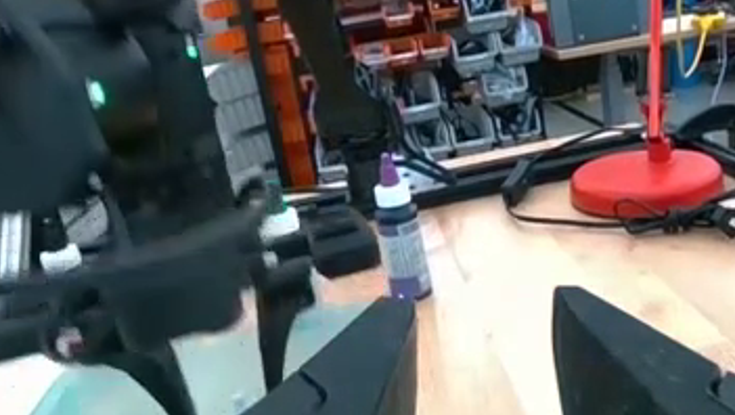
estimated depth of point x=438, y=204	0.745 meters.
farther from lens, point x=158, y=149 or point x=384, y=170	Point x=384, y=170.
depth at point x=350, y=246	0.328 meters.
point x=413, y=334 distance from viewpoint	0.095 meters.
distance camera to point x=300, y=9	0.611 meters.
